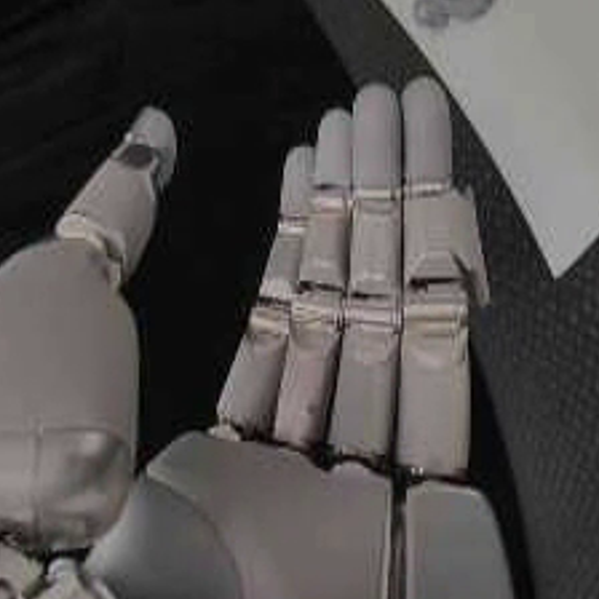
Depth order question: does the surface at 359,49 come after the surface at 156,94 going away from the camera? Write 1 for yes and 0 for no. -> 0
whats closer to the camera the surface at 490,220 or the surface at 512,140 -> surface at 512,140
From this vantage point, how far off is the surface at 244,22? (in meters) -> 1.068
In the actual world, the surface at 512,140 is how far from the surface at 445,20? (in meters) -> 0.077
